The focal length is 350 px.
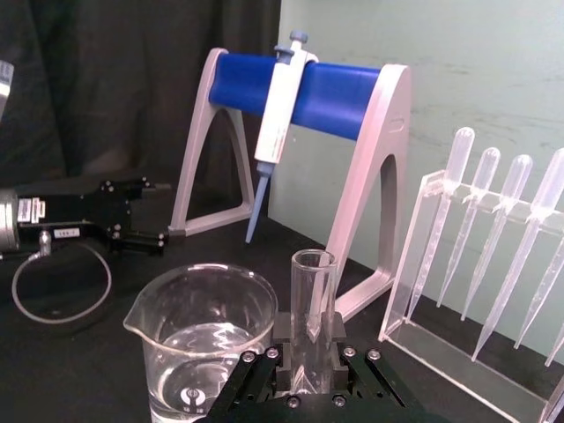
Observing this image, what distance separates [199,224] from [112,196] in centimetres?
21.2

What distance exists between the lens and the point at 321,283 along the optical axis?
13.0cm

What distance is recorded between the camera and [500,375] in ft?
1.145

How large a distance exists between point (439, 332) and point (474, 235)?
0.368m

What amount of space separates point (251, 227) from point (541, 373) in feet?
1.141

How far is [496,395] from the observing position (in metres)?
0.329

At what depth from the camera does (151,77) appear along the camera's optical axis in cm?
75.0

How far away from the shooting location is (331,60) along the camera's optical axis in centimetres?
79.5

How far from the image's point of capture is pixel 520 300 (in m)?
0.670

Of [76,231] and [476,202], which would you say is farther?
[76,231]

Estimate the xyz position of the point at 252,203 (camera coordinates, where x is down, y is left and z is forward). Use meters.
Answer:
(-0.017, 0.054, 0.648)

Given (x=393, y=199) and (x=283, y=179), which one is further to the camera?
(x=283, y=179)

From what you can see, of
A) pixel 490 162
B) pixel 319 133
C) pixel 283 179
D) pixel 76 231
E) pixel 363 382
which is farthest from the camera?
pixel 283 179

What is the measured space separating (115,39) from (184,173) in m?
0.367

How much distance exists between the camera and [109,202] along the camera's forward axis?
0.365 m

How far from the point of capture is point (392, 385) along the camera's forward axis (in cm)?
12.0

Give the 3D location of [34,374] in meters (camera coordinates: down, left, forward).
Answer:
(0.148, 0.224, 0.312)

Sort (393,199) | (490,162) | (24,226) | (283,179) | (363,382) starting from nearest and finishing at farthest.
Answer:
(363,382) < (490,162) < (24,226) < (393,199) < (283,179)

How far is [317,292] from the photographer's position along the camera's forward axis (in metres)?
0.131

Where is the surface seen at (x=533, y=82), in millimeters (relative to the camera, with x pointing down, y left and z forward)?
(-210, -409, 557)

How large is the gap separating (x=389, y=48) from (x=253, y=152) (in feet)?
1.437

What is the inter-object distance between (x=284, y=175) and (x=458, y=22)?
0.569 m
